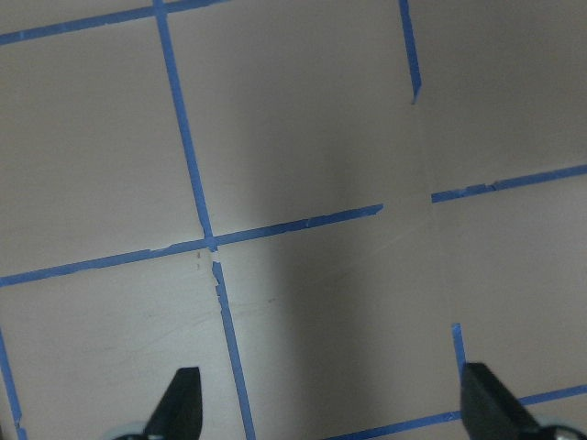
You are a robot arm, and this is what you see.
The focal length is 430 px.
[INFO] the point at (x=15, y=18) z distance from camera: 0.422 m
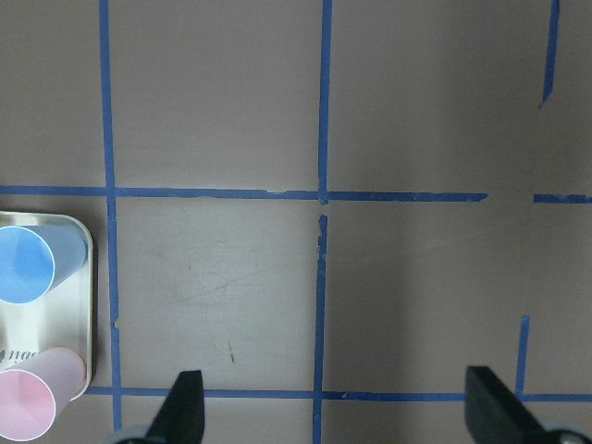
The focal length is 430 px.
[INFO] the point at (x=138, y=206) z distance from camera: 0.487 m
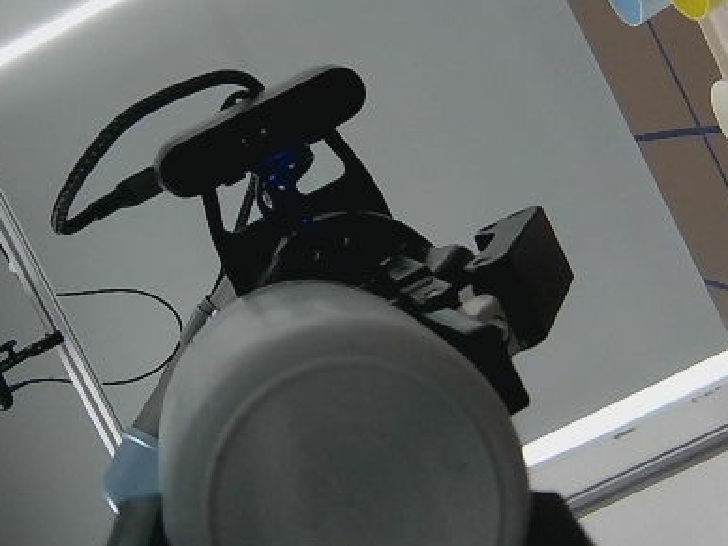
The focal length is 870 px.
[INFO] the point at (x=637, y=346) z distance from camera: 2.523 m
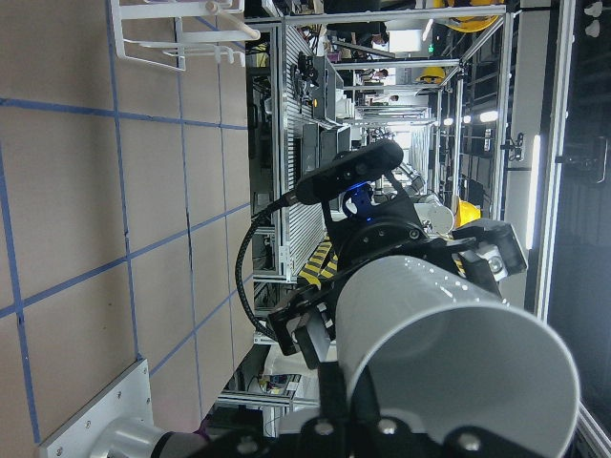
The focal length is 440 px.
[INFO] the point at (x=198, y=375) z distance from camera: 1.073 m
